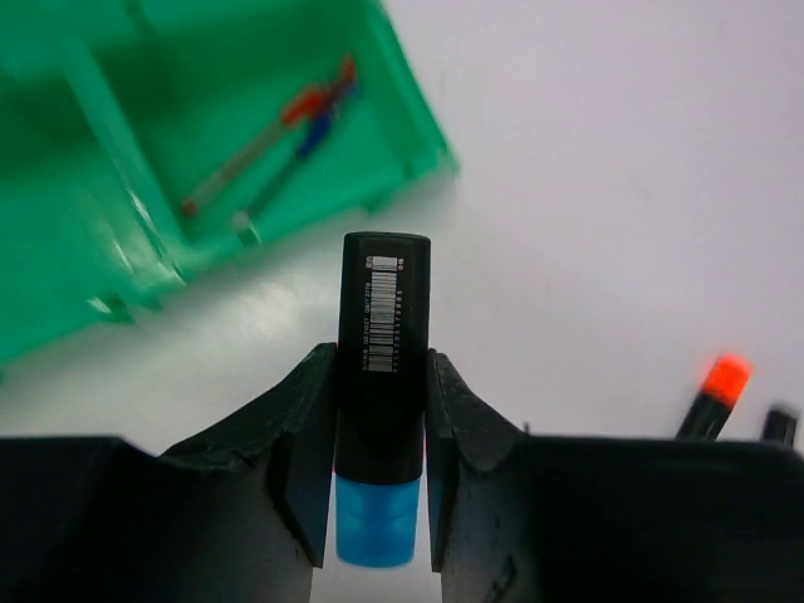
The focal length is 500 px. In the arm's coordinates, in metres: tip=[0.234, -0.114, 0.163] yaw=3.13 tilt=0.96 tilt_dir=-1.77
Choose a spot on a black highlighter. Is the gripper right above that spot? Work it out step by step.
Black highlighter: pixel (383, 302)
Where the gripper would land: (382, 361)
Gap right in the image ≈ -0.002 m
Gap up in the image ≈ 0.017 m
Image right, in the arm's axes = (cos(yaw), sin(yaw)) = (cos(3.13), sin(3.13)) = (-1.000, 0.012)
Image up, in the arm's axes = (-sin(yaw), cos(yaw)) = (-0.012, -1.000)
Move = gap right × image right + gap up × image up = -0.002 × (-1.000, 0.012) + 0.017 × (-0.012, -1.000) = (0.002, -0.017) m
New position = tip + move = (0.234, -0.114) + (0.002, -0.017) = (0.236, -0.131) m
Distance to move = √(0.002² + (-0.017)²) = 0.017 m
Lined up (within 0.02 m)? 0.017 < 0.02, so yes
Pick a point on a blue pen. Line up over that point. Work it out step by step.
Blue pen: pixel (319, 130)
Where the gripper would land: (382, 361)
Gap right in the image ≈ -0.006 m
Gap up in the image ≈ 0.135 m
Image right, in the arm's axes = (cos(yaw), sin(yaw)) = (cos(3.13), sin(3.13)) = (-1.000, 0.012)
Image up, in the arm's axes = (-sin(yaw), cos(yaw)) = (-0.012, -1.000)
Move = gap right × image right + gap up × image up = -0.006 × (-1.000, 0.012) + 0.135 × (-0.012, -1.000) = (0.004, -0.135) m
New position = tip + move = (0.234, -0.114) + (0.004, -0.135) = (0.238, -0.249) m
Distance to move = √(0.004² + (-0.135)²) = 0.135 m
Lined up before moving (within 0.02 m)? 0.135 ≥ 0.02, so no
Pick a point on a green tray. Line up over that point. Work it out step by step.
Green tray: pixel (88, 214)
Where the gripper would land: (382, 361)
Gap right in the image ≈ -0.133 m
Gap up in the image ≈ 0.073 m
Image right, in the arm's axes = (cos(yaw), sin(yaw)) = (cos(3.13), sin(3.13)) = (-1.000, 0.012)
Image up, in the arm's axes = (-sin(yaw), cos(yaw)) = (-0.012, -1.000)
Move = gap right × image right + gap up × image up = -0.133 × (-1.000, 0.012) + 0.073 × (-0.012, -1.000) = (0.132, -0.075) m
New position = tip + move = (0.234, -0.114) + (0.132, -0.075) = (0.366, -0.189) m
Distance to move = √(0.132² + (-0.075)²) = 0.152 m
Lined up before moving (within 0.02 m)? 0.152 ≥ 0.02, so no
